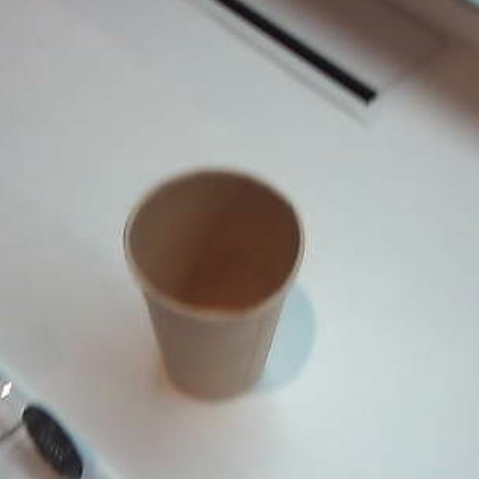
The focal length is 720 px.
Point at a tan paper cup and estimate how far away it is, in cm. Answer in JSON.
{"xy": [214, 243], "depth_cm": 34.3}
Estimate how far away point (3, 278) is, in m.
0.39
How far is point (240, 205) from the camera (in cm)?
32.3
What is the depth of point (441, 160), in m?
0.46
